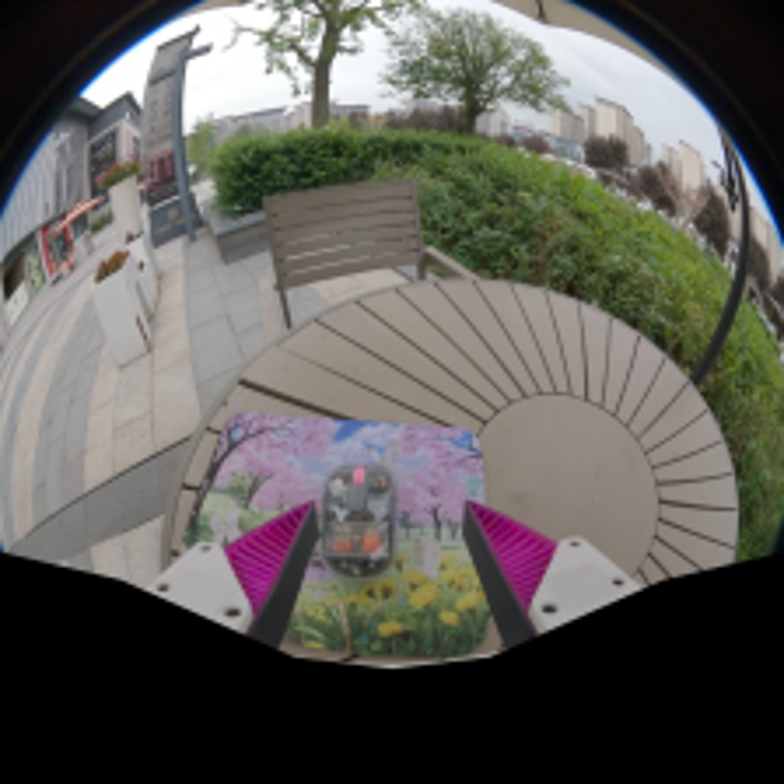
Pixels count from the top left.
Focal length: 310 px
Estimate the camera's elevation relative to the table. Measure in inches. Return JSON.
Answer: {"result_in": 10.0}
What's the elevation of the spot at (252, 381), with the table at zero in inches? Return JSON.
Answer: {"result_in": 0.0}
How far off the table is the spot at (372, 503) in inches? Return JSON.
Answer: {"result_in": 1.3}
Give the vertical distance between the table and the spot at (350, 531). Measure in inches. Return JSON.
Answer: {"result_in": 1.3}
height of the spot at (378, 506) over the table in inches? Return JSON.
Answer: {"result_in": 1.3}
